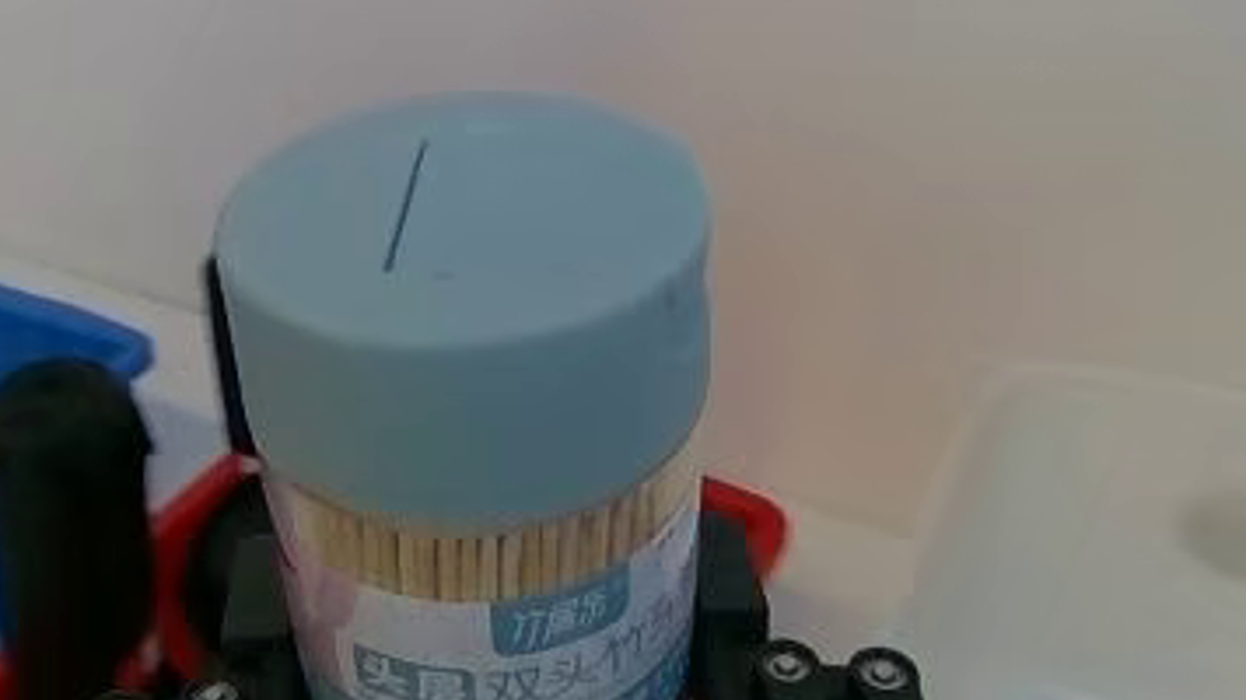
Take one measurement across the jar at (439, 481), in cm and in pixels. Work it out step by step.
True size: about 4.1 cm
Endpoints: (263, 493), (686, 466)
Apparent size = sqrt((686 - 263)^2 + (493 - 466)^2) = 424 px
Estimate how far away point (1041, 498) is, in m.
0.41
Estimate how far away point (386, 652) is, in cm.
13.3
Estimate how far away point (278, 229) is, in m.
0.13
